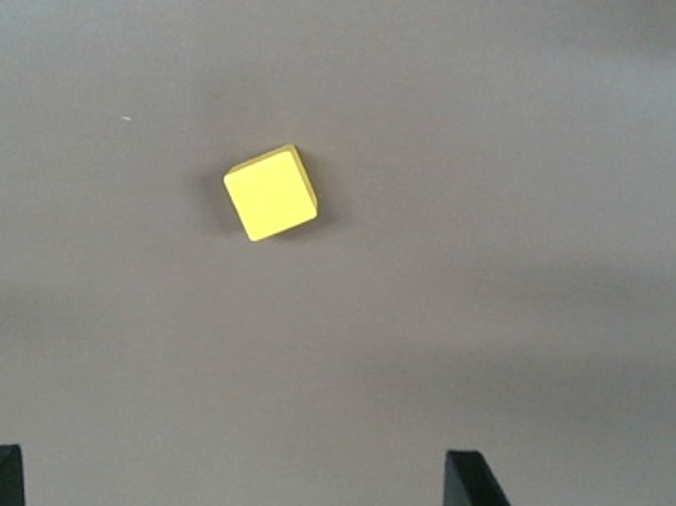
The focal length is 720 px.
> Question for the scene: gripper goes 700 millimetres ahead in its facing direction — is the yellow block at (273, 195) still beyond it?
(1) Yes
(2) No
(2) No
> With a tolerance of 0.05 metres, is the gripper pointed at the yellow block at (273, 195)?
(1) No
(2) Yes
(2) Yes
